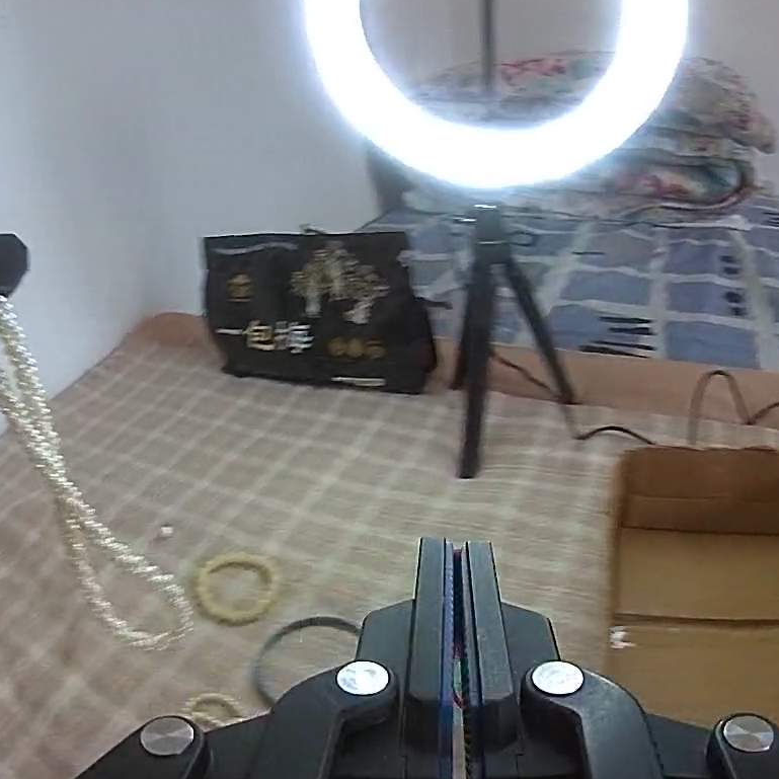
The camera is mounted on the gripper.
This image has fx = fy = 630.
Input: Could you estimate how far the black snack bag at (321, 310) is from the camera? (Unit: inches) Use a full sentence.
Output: From the viewpoint of this photo, the black snack bag at (321, 310) is 22.9 inches away.
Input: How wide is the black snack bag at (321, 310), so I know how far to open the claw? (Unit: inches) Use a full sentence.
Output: The physical width of the black snack bag at (321, 310) comes out to 5.7 inches.
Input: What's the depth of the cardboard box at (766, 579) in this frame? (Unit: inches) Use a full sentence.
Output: From the viewpoint of this photo, the cardboard box at (766, 579) is 13.3 inches away.
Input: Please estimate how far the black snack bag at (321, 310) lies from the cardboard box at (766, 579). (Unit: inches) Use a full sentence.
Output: The Euclidean distance from the black snack bag at (321, 310) to the cardboard box at (766, 579) measures 17.4 inches.
